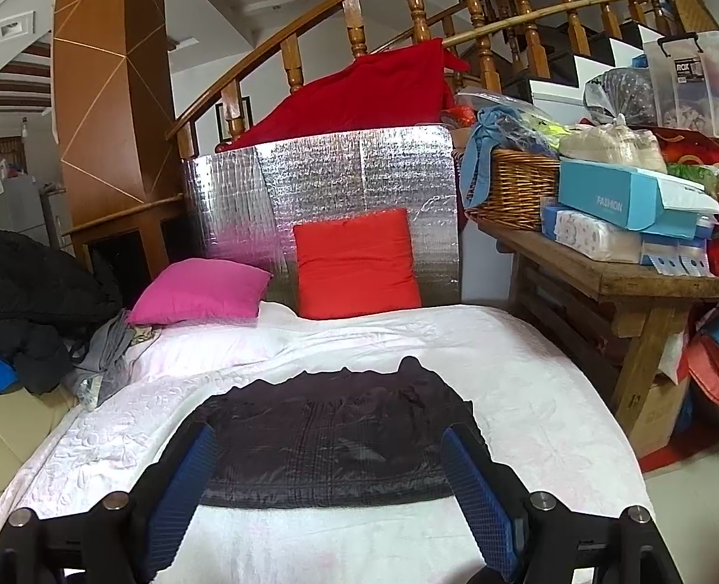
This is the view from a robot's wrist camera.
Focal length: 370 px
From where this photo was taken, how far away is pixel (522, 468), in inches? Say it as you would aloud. Nineteen inches
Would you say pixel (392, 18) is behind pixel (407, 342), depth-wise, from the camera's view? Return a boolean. True
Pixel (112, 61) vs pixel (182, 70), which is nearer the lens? Pixel (112, 61)
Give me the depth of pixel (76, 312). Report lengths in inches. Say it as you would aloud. Twenty-nine inches
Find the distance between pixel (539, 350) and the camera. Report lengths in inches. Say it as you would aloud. Thirty-two inches
